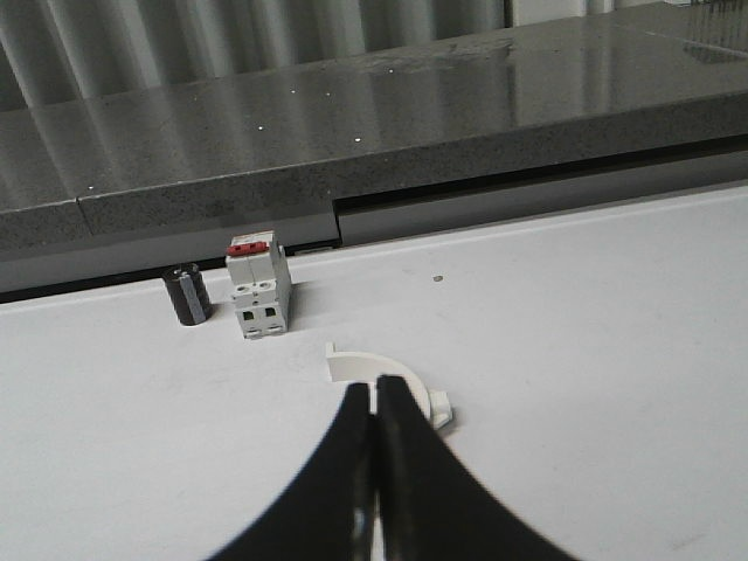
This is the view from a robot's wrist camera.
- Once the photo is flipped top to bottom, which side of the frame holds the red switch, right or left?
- Left
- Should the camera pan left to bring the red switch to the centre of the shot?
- Yes
